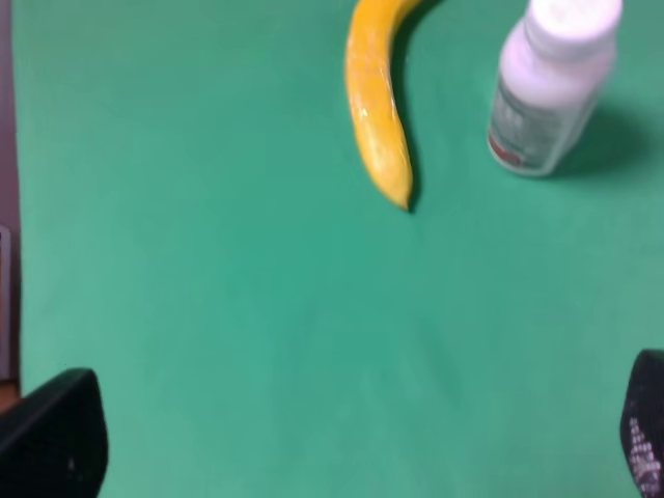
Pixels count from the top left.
Depth to point (73,329), please. I need it in m. Roughly is fine. Number only. 0.45
the depth at point (390,268)? I need it in m. Roughly is fine. Number only. 0.42
Estimate the distance from the camera to point (313,366). I need it in m. Roughly is fine. Number only. 0.41
In this photo, does point (168,218) lie less than 0.7 m from the point the shot was taken from? True or false? true
For this image, determine the depth of point (384,317). I need it in m. Roughly is fine. Number only. 0.41
Does point (357,353) fall at a range of less than 0.2 m from the camera? True or false? false
Work out how far point (90,154) is from the camera's viewpoint. I need it in m. Roughly is fine. Number only. 0.48
